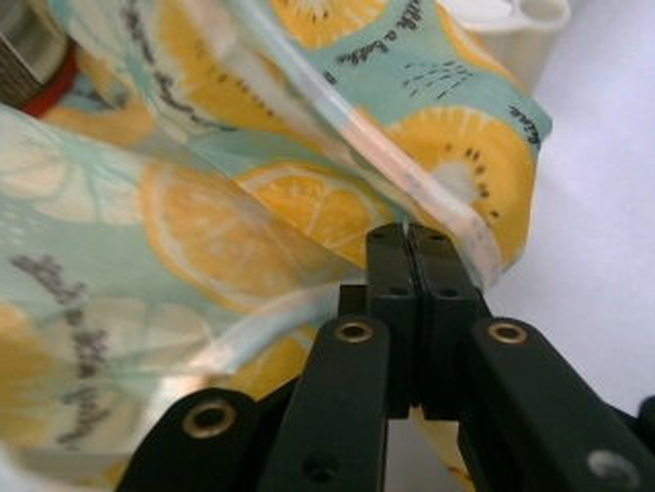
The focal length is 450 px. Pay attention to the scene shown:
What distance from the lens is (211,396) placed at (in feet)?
0.207

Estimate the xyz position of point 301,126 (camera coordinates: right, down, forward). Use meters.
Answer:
(-0.006, -0.031, 0.115)

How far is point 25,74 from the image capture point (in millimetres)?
154

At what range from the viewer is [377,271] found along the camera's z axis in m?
0.082

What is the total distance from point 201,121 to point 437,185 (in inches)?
2.71

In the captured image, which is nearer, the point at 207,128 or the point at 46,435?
the point at 46,435

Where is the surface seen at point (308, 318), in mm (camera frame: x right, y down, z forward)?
(-4, 16, 98)

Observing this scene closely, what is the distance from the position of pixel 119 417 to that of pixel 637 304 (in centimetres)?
13.5

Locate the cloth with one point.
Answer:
(189, 226)

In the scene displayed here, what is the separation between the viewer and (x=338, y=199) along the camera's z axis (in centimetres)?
9.9

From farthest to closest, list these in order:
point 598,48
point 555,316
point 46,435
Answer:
point 598,48 → point 555,316 → point 46,435

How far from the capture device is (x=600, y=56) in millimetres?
163

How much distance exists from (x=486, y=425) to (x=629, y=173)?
118 mm

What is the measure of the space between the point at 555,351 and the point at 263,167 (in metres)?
0.085

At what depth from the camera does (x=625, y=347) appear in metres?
0.116

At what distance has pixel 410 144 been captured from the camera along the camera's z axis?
0.301 feet

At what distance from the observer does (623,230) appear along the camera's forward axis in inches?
5.16

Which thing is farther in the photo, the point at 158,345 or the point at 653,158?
the point at 653,158
